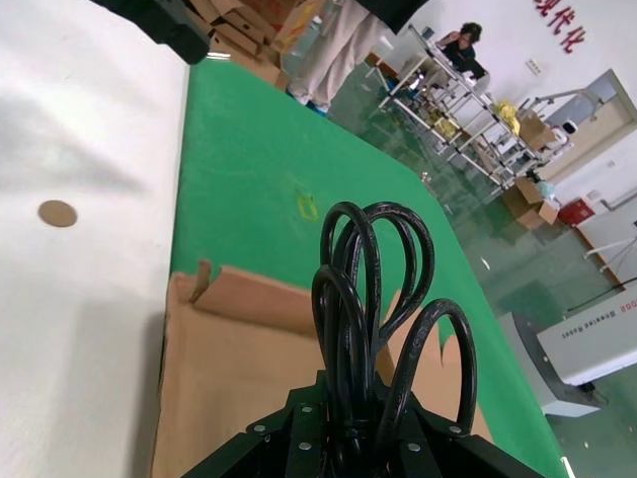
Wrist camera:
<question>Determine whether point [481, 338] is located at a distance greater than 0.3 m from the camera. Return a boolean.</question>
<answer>True</answer>
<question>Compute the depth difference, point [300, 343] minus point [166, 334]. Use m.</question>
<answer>0.126 m</answer>
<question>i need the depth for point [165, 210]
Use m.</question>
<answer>0.380 m</answer>
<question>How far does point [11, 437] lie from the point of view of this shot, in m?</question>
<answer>0.213 m</answer>
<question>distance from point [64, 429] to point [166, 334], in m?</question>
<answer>0.076 m</answer>
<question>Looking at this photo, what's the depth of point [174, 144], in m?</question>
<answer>0.449 m</answer>
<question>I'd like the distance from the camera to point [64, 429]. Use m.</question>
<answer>0.229 m</answer>
